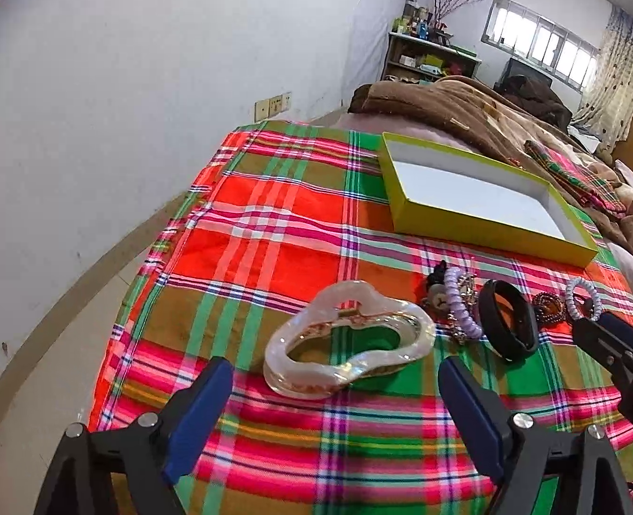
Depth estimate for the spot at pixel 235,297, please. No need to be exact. The depth is 18 cm.
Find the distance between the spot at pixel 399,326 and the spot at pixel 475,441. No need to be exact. About 10 cm apart.
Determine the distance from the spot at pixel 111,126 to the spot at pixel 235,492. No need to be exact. The distance is about 83 cm.
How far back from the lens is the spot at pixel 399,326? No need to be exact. Somewhere near 16 cm.
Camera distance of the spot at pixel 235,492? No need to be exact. It's about 10 cm away.
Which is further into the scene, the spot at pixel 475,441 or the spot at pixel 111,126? The spot at pixel 111,126.
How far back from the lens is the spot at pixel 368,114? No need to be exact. Maybe 52 cm.
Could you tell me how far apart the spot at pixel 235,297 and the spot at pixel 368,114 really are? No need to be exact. approx 48 cm
